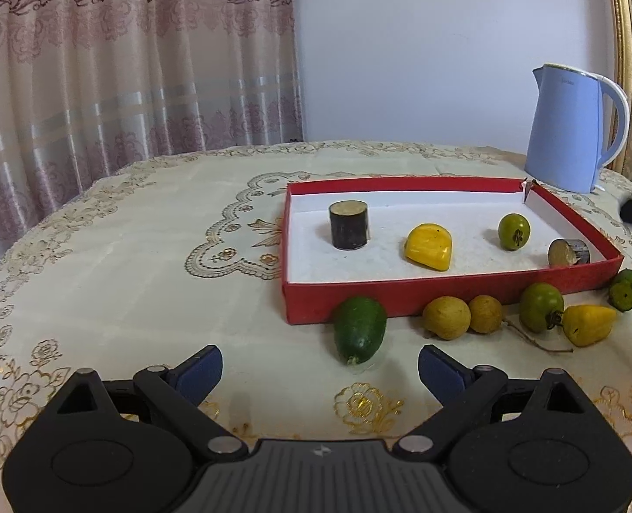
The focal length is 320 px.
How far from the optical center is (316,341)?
199mm

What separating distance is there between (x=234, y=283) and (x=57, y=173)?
2.364 ft

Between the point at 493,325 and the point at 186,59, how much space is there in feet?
3.435

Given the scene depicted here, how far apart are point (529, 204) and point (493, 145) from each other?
938 mm

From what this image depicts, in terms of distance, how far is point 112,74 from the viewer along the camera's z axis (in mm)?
669

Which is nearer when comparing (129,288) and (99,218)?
(129,288)

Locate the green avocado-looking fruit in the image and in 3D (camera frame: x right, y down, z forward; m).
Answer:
(360, 330), at (0.024, 0.040, 0.174)

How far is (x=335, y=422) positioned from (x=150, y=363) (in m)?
0.122

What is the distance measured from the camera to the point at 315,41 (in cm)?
114.1

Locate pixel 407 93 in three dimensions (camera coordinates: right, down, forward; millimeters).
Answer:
(354, -646, 1132)

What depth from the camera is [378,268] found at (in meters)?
0.261

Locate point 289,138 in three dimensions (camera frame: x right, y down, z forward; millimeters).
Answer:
(-120, -527, 1389)

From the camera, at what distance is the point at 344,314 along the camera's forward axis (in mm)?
184

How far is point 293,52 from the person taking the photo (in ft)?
3.888

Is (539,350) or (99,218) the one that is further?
(99,218)

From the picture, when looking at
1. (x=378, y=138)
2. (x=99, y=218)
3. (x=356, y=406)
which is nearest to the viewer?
(x=356, y=406)

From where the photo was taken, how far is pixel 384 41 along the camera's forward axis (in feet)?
3.446

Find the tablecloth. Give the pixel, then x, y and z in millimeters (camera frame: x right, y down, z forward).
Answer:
(150, 260), at (-164, 3, 294)

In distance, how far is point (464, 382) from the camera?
92 millimetres
